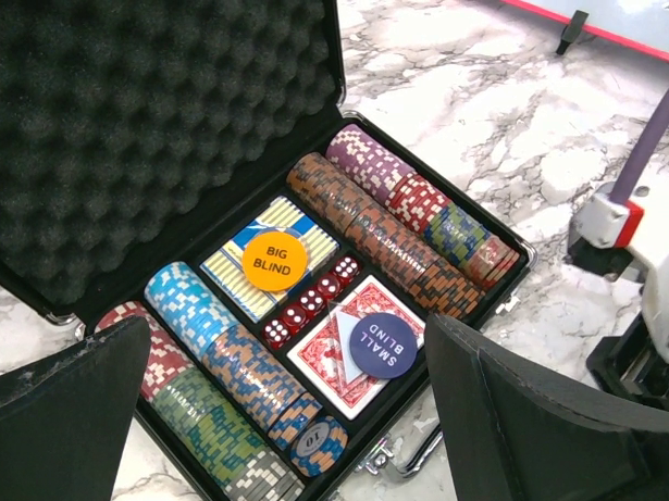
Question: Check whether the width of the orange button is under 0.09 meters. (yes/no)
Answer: Yes.

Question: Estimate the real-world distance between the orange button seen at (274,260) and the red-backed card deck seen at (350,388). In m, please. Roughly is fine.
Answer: Approximately 0.11 meters.

